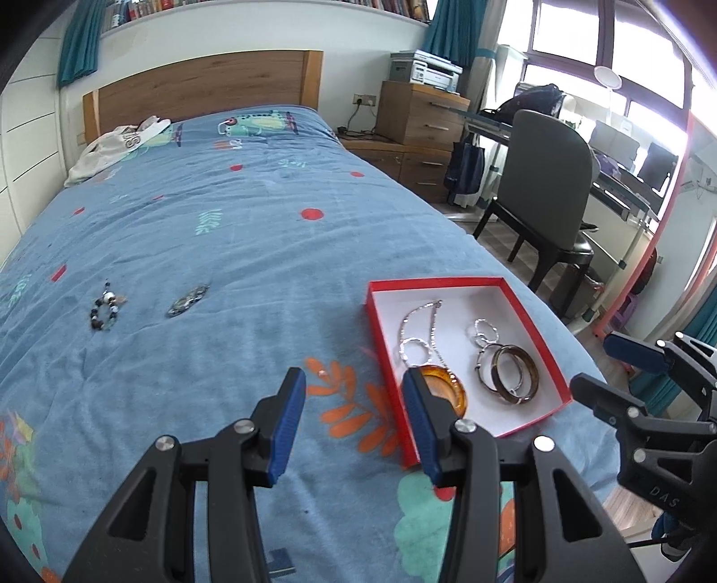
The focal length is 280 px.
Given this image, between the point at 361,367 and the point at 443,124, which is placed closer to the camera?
the point at 361,367

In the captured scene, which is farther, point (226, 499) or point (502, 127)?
point (502, 127)

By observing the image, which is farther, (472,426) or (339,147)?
(339,147)

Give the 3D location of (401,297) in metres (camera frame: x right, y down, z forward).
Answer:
(0.060, -0.006, 0.348)

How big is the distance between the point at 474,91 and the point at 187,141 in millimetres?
1815

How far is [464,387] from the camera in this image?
0.278 meters

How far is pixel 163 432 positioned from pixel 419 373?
0.242 meters

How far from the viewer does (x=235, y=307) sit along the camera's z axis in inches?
12.30

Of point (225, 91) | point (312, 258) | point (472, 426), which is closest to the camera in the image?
point (472, 426)

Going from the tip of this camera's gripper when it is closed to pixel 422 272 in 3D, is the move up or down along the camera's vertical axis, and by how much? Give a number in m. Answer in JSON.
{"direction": "up", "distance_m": 0.078}

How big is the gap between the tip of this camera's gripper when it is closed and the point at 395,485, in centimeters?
14.5

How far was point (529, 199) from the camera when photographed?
0.843 meters

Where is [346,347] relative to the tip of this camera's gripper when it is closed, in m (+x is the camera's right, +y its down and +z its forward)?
(-0.009, 0.014, 0.164)

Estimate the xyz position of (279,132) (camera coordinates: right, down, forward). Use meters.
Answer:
(-0.346, -0.774, 1.058)

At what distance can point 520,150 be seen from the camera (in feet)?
2.598

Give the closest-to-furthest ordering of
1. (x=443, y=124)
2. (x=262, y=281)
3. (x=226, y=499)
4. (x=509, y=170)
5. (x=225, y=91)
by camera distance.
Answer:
(x=226, y=499), (x=262, y=281), (x=509, y=170), (x=225, y=91), (x=443, y=124)

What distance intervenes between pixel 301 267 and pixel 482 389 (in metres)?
0.285

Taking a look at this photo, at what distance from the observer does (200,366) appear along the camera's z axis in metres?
0.248

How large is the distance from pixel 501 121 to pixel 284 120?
1085 mm

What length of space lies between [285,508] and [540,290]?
160.0 centimetres

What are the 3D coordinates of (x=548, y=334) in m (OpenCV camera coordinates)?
(0.297, 0.050, 0.344)

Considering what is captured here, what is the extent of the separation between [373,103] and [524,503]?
6.986 ft

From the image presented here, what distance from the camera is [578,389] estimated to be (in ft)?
0.379

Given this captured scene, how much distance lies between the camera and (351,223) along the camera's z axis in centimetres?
48.8

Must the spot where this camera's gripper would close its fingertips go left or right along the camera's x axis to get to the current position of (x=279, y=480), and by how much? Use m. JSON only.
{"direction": "left", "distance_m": 0.062}

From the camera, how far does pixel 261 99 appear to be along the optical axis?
1.258 m

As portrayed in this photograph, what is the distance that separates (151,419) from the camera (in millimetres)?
197
